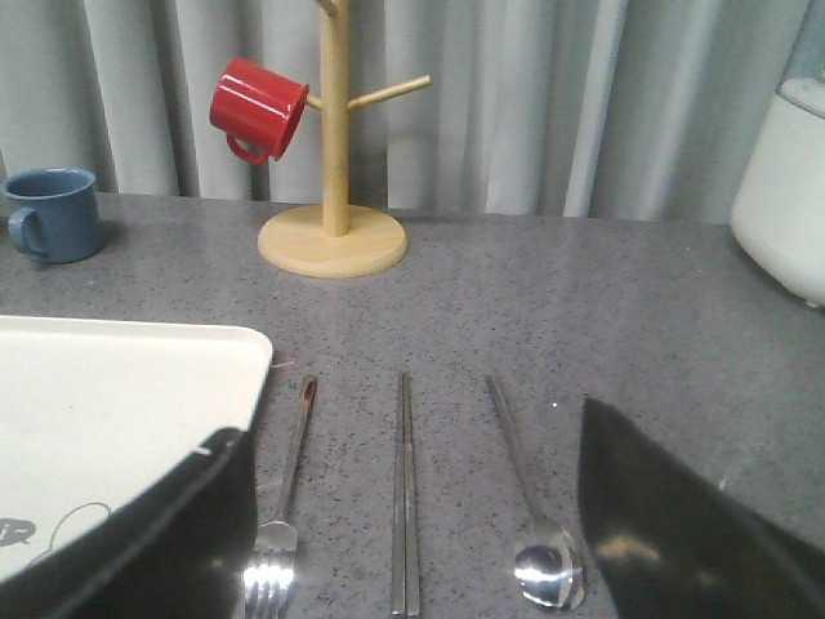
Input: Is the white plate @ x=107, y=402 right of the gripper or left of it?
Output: left
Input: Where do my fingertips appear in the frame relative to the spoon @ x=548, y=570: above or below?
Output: Above.
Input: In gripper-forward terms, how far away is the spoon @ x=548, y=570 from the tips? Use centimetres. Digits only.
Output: 16.4
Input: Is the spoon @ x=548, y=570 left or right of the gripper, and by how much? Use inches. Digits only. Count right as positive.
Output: +2.7
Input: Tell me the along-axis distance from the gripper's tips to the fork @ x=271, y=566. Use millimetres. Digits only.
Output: 158
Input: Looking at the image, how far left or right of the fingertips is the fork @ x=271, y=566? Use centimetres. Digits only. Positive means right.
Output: -7.4
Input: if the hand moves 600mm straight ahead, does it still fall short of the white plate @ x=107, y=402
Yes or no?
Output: No.
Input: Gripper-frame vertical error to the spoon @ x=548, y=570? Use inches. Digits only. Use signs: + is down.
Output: +7.1
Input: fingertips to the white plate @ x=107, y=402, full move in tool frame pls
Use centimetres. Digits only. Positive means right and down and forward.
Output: [-20.2, +14.3, +26.8]
